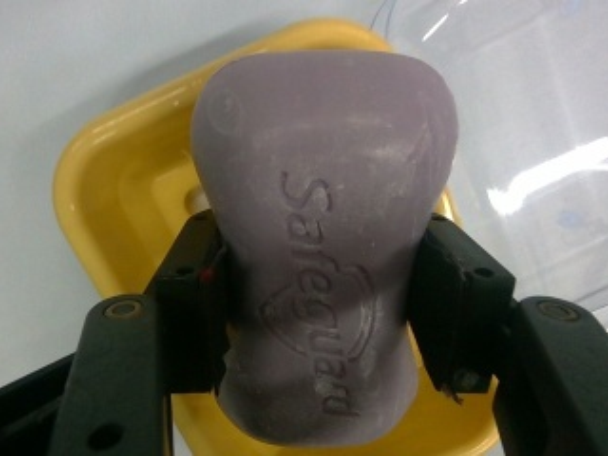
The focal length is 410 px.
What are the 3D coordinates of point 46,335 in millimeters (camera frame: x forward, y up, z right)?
(142, -39, -93)

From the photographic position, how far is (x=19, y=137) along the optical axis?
0.412 feet

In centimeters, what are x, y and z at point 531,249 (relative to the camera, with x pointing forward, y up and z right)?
(15.4, -0.8, 8.2)

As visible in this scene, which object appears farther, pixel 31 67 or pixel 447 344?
pixel 31 67

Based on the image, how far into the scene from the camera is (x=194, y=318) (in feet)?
0.24

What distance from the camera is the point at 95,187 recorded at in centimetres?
10.5

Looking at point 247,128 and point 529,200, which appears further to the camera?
point 529,200

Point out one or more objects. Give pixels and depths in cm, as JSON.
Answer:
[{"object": "yellow dish", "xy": [111, 200], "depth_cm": 11.8}]

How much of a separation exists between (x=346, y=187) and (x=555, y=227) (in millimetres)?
115

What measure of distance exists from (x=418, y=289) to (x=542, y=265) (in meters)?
0.09

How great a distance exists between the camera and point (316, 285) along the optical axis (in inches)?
3.16

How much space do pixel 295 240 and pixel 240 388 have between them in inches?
1.52

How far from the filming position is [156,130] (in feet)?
0.34

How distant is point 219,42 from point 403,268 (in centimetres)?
9.0

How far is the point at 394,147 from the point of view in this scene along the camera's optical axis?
0.07 m

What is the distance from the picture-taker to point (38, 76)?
0.401 ft

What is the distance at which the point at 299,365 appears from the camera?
0.09m

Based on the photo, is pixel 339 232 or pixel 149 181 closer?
pixel 339 232
